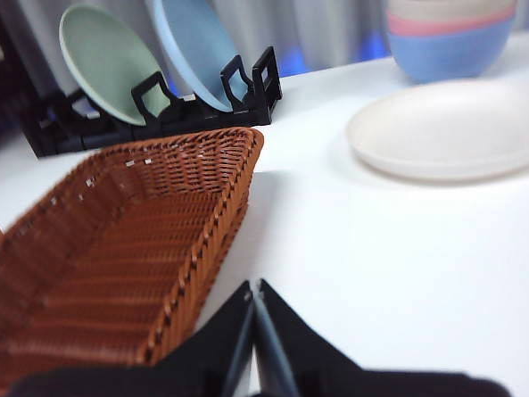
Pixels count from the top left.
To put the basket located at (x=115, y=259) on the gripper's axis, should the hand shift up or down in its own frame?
down
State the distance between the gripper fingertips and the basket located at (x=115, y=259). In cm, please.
approx. 26.8 cm
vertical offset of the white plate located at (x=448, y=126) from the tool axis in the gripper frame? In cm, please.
0.2 cm up
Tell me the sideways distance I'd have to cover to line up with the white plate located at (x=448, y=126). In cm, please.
20.9 cm right
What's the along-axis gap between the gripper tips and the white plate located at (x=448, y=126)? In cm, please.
approx. 32.4 cm
